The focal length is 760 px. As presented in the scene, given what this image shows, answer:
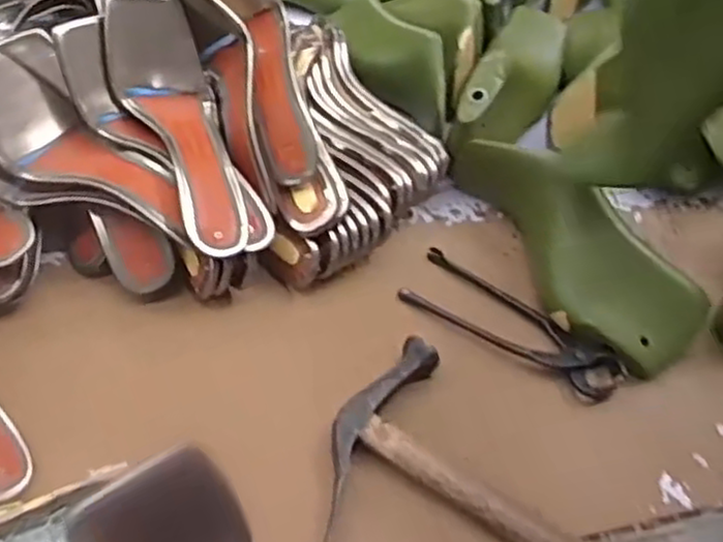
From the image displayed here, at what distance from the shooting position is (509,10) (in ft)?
2.783

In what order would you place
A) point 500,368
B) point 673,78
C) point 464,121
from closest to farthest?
point 673,78
point 500,368
point 464,121

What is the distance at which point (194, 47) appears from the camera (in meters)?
0.598

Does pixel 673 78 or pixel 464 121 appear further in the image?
pixel 464 121

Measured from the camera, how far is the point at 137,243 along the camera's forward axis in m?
0.574

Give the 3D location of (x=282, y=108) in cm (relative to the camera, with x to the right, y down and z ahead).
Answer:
(-6.2, -12.9, 58.6)

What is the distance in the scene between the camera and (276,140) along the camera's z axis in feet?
1.932

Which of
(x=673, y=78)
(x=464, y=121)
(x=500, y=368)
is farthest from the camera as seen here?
(x=464, y=121)

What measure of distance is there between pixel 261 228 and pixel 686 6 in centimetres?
31.2

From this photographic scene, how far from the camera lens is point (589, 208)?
60.1cm

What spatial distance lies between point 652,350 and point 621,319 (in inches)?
1.17

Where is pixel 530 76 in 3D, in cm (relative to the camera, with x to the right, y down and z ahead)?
(15.9, -18.7, 72.7)

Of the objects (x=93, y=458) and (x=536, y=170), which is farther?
(x=536, y=170)

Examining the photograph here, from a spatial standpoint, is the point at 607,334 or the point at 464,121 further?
the point at 464,121

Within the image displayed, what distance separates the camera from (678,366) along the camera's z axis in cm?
58.9

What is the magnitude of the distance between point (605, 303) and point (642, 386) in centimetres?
6.3

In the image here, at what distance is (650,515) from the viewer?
527 millimetres

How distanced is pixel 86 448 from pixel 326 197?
0.250m

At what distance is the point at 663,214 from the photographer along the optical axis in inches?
27.94

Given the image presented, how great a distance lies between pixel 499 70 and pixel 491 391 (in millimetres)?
286

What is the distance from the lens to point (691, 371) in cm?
59.0

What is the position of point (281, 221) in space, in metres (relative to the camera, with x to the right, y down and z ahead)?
(-0.063, -0.039, 0.590)

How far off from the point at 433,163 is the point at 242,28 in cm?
19.9
